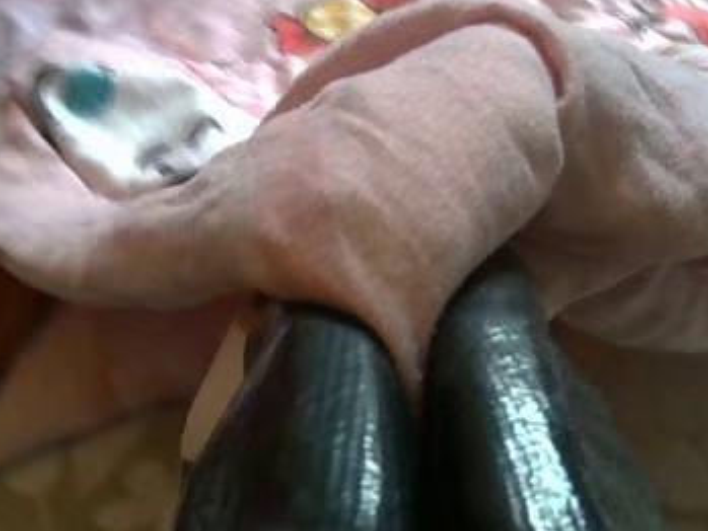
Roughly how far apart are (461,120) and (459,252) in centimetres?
1.6

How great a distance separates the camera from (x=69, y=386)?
1.276ft

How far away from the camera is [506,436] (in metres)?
0.059

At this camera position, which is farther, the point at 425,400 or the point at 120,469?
the point at 120,469

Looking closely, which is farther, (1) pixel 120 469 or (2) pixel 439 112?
(1) pixel 120 469

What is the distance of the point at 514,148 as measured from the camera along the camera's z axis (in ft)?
0.272

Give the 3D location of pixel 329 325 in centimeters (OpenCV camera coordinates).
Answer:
(-0.2, 0.5, 6.4)

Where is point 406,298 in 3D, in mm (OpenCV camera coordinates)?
(4, 3, 68)

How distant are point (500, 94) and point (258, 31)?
0.534 meters

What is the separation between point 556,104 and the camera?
9.2 cm

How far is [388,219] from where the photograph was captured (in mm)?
70

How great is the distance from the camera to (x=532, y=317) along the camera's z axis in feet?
0.225

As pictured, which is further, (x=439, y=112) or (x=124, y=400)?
(x=124, y=400)

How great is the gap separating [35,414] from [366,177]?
1.166 ft

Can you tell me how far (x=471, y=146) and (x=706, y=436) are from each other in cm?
36.3

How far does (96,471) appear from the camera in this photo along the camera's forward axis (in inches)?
14.95

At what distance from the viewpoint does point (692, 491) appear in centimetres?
37.6

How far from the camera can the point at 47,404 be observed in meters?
0.386

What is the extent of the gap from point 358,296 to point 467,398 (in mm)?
12

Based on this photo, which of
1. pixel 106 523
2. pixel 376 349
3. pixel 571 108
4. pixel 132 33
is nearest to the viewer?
pixel 376 349

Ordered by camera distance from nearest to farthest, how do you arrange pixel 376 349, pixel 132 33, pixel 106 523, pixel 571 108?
pixel 376 349, pixel 571 108, pixel 106 523, pixel 132 33

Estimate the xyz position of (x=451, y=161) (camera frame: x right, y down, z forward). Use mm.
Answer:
(9, -10, 77)

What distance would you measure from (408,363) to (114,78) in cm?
42.9
